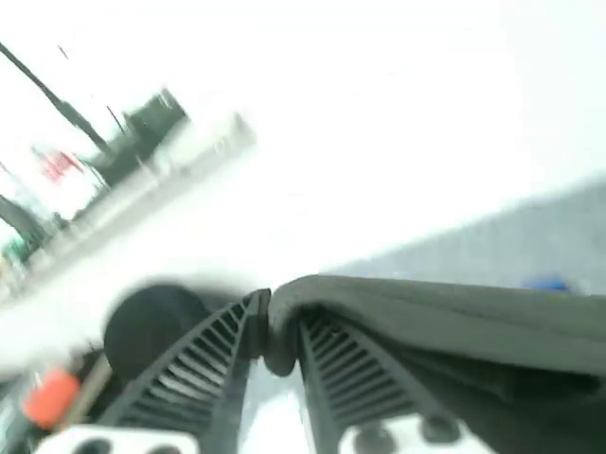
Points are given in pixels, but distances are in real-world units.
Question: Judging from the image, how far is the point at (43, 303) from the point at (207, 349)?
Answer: 106.4 cm.

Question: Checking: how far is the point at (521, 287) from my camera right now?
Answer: 43.3 cm.

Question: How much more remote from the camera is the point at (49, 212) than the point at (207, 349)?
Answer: 79.4 cm.

